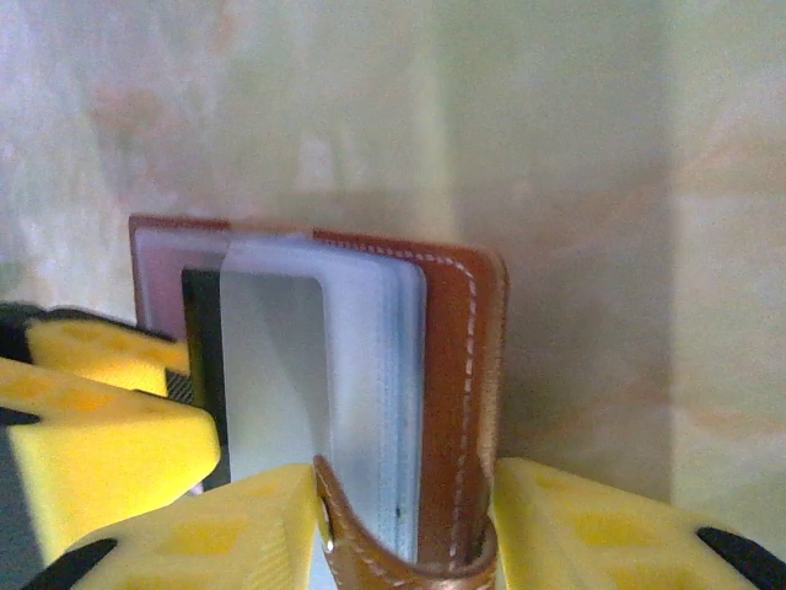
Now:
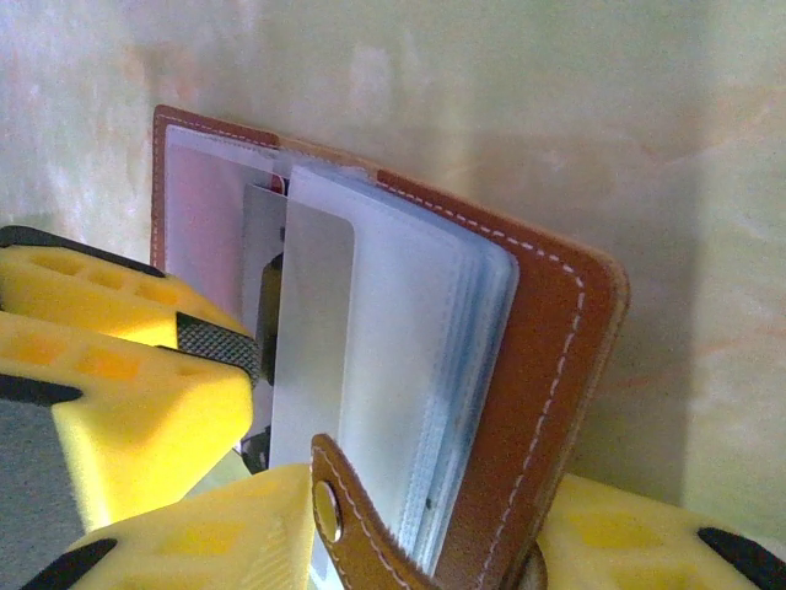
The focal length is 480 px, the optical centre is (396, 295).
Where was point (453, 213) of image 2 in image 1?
moved
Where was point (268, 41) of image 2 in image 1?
[225, 130]
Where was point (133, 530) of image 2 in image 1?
on the gripper
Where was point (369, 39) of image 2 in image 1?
[310, 139]
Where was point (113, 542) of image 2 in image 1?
on the gripper
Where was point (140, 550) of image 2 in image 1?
on the gripper
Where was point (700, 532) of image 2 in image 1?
on the gripper
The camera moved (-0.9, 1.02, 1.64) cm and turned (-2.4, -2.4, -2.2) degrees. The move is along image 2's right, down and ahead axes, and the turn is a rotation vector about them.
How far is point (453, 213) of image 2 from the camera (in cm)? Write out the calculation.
In image 1: it moved, so can't triangulate
Estimated depth ~ 7.8 cm
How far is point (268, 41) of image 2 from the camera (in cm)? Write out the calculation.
In image 1: (225, 130)
Lens distortion: small
With the camera's turn undone = (225, 130) rotated by (2.4, 2.4, 2.2) degrees = (252, 104)
Disparity in y = 104 - 41 = 63 px
Pixels from centre = 104 - 295 = -191 px
Depth = (focal length * move down - pixels from centre * move ahead) / disparity = (480 * 1.02 - (-191) * 1.64) / 63 = (489.6 - (-313.24)) / 63 = 802.84 / 63 = 12.7 cm
